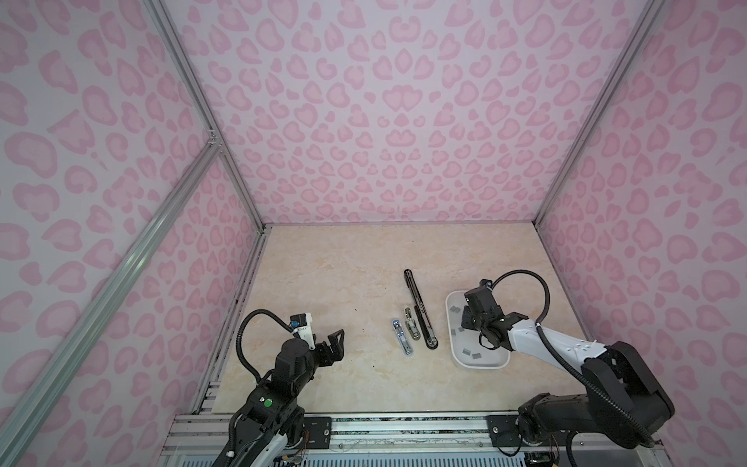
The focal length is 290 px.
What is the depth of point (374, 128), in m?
0.958
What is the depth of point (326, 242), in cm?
118.4
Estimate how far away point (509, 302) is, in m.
0.994
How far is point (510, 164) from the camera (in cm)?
105.5
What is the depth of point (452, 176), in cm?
109.7
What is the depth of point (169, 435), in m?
0.757
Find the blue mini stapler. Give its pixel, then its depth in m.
(401, 336), 0.901 m
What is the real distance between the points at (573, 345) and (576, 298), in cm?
65.2
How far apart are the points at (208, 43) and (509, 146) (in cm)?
95.4
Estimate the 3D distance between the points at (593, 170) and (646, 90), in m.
0.250
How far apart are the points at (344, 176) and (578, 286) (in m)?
0.937
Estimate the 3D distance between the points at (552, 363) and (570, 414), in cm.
10.4
